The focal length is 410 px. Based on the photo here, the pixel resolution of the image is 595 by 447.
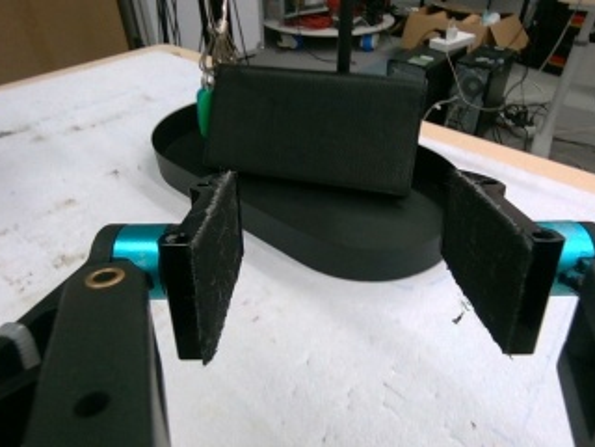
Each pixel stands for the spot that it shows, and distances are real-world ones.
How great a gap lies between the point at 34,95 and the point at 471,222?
601 millimetres

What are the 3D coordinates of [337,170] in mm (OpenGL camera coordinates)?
(34, 44, -337)

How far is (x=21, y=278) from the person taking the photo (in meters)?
0.277

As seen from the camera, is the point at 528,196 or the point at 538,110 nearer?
the point at 528,196

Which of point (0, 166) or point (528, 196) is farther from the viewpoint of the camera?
point (0, 166)

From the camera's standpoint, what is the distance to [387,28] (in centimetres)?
288.0

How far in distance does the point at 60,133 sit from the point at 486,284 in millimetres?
478

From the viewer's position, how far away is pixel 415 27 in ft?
6.679

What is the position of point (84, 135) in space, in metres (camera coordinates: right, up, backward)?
(-0.229, 0.095, -0.441)

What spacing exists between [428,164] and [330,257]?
0.144m

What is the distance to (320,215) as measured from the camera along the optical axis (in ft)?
1.063

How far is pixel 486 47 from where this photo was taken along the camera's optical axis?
166.7 cm

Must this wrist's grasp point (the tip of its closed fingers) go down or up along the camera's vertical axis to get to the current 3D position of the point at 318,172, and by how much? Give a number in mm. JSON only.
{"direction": "up", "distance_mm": 50}

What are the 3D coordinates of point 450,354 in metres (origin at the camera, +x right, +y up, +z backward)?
(0.086, -0.074, -0.224)

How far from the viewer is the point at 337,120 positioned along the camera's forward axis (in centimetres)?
33.4

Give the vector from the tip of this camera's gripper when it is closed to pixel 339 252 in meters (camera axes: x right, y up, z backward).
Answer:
(0.014, -0.012, -0.144)

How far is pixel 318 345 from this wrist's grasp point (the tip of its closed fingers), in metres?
0.135

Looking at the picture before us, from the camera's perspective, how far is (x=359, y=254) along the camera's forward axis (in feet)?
0.830

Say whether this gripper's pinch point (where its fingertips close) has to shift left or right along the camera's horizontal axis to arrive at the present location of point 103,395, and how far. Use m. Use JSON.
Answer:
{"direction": "left", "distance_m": 0.037}

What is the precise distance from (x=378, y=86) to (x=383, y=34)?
2.939 meters

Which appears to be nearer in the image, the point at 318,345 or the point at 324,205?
the point at 318,345

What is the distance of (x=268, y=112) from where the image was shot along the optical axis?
35.0 cm

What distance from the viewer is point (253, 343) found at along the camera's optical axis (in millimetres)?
233

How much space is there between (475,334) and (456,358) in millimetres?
23

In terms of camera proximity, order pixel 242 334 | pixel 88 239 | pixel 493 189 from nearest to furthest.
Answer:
pixel 493 189 < pixel 242 334 < pixel 88 239

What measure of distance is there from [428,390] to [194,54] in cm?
62.5

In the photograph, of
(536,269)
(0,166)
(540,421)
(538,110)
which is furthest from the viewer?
(538,110)
